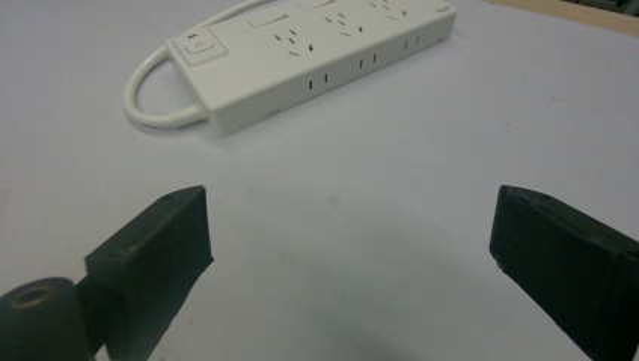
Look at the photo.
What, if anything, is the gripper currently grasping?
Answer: The gripper is not grasping anything.
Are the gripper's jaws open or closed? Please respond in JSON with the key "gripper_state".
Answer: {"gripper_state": "open"}
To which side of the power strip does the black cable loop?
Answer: The cable that loops at the left end of the power strip is white, not black.
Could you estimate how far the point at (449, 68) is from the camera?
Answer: I'd say 25.7 cm.
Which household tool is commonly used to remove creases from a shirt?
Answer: A clothes iron
